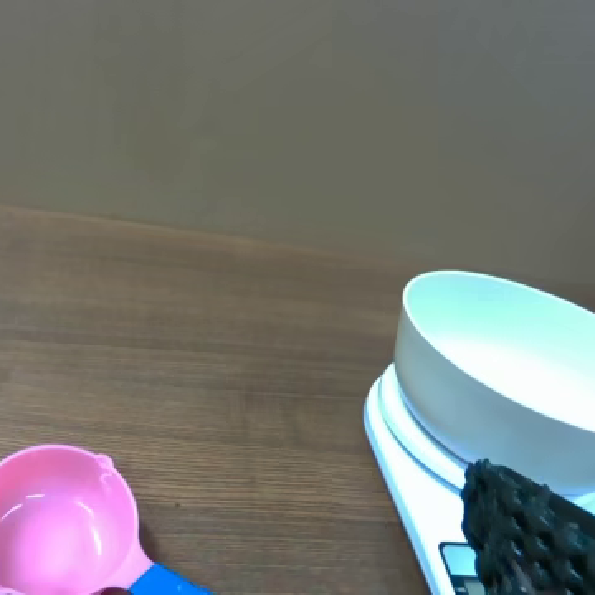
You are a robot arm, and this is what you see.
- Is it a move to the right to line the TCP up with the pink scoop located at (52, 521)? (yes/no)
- no
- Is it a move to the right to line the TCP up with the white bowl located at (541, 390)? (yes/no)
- yes
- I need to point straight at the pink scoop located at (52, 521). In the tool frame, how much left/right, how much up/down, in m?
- 0.085 metres left, 0.140 metres down
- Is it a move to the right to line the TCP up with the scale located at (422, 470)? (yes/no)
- yes
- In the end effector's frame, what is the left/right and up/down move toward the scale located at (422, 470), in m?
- 0.116 metres right, 0.159 metres down
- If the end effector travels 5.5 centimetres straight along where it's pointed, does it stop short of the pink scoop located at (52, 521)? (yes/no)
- yes
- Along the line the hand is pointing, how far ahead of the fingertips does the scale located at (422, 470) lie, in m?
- roughly 0.170 metres
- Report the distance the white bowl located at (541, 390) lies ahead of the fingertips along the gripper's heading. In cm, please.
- roughly 23.7 centimetres
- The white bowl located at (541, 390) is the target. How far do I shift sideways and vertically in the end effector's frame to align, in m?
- 0.220 metres right, 0.150 metres down
